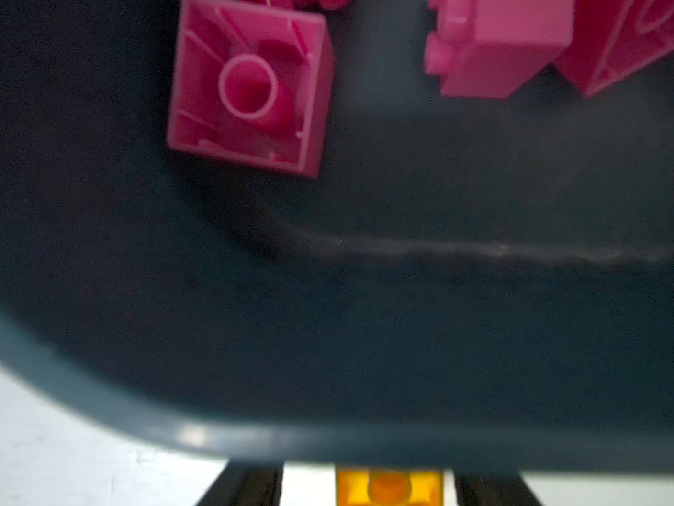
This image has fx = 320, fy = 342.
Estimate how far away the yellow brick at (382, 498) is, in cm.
9.6
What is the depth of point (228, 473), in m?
0.068
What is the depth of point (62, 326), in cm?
4.0
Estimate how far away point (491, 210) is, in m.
0.097
